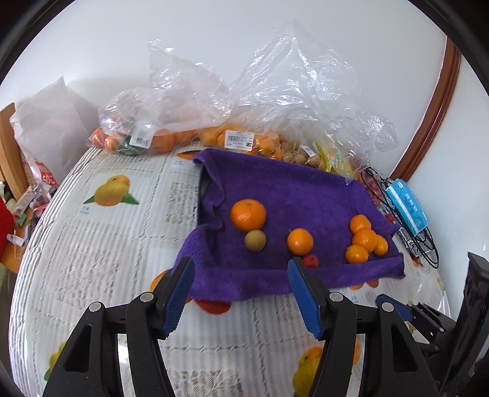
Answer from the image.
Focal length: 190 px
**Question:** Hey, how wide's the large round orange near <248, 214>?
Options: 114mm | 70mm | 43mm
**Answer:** 43mm

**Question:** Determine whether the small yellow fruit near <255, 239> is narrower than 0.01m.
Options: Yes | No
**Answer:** No

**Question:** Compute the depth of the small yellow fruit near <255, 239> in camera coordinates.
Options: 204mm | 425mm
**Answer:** 204mm

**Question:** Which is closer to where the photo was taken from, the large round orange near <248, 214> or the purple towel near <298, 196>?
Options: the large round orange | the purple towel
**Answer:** the large round orange

